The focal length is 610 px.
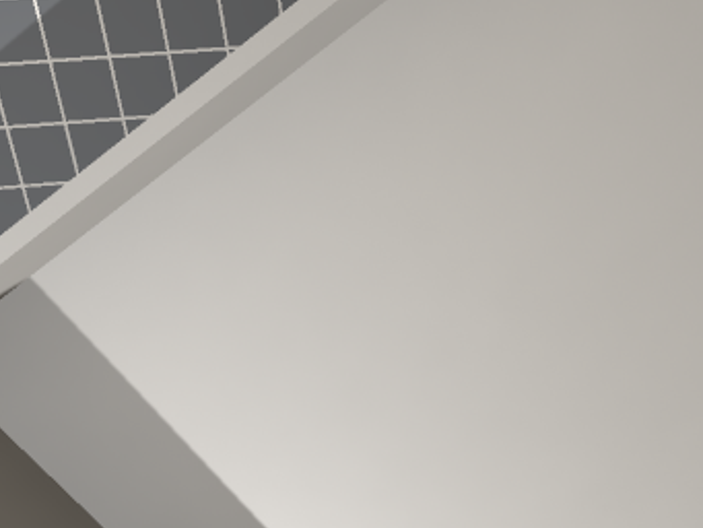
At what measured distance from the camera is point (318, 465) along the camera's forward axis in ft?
0.640

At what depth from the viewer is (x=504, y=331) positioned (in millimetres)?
180

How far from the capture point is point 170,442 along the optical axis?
0.200 meters

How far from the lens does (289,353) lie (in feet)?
0.625

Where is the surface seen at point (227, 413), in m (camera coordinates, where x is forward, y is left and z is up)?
(0.196, 0.036, -0.047)

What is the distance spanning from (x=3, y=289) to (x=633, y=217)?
0.585 ft

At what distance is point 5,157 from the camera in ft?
0.641

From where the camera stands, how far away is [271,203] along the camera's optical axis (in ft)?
0.604

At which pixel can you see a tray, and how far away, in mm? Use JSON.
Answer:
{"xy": [559, 304], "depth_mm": 177}

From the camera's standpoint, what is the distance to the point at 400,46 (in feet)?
0.567

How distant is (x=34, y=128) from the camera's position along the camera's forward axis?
0.193 metres

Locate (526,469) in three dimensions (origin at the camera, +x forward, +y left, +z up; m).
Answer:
(0.186, -0.057, -0.067)
